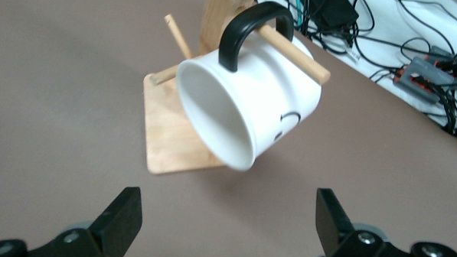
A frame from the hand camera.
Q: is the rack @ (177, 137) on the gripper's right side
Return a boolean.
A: false
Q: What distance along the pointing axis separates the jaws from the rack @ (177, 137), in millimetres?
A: 296 mm
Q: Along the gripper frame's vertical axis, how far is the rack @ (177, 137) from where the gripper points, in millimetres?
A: down 33 mm
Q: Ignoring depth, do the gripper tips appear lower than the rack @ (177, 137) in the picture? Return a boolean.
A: true
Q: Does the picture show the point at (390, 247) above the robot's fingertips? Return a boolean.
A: false
